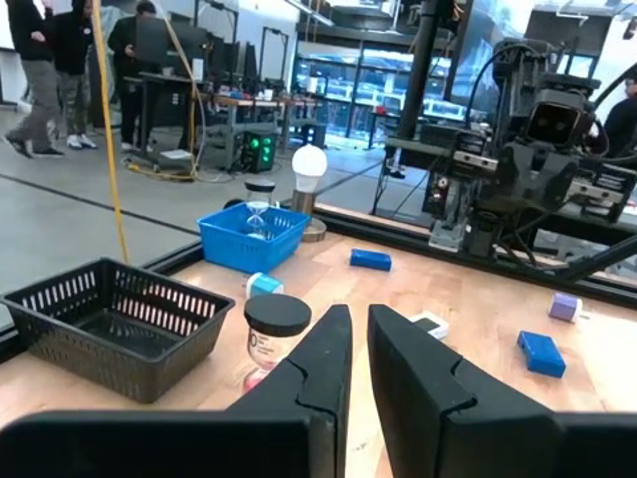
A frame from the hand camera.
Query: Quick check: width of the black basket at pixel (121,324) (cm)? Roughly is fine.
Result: About 16 centimetres.
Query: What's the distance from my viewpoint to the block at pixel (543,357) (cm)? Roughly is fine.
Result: About 44 centimetres.
